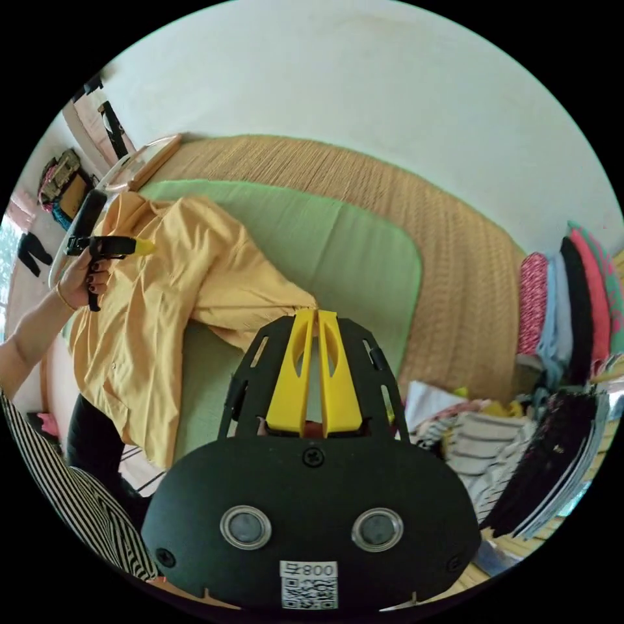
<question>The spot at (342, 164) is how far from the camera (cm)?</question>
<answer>approx. 53.6 centimeters</answer>
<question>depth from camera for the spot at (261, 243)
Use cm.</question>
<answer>approx. 45.2 centimeters</answer>
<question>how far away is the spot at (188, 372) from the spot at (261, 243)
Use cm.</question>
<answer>approx. 38.4 centimeters</answer>
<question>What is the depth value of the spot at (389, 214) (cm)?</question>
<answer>approx. 49.1 centimeters</answer>
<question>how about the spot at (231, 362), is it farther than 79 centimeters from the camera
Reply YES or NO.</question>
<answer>NO</answer>
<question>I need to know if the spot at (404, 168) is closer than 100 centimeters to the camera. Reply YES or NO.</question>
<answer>YES</answer>
